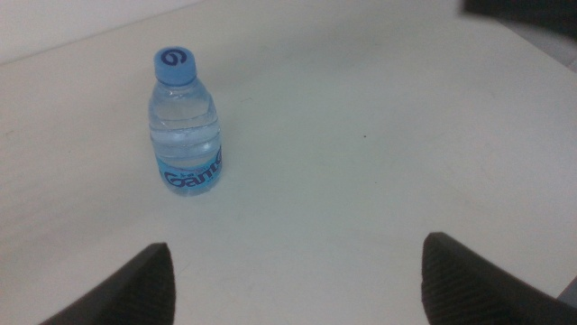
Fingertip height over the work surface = 10.4 inches.
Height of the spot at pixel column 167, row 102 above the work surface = 5.4 inches.
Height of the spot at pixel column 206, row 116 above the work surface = 4.4 inches.
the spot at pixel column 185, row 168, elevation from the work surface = 2.5 inches.
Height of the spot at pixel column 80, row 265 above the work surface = 0.0 inches.
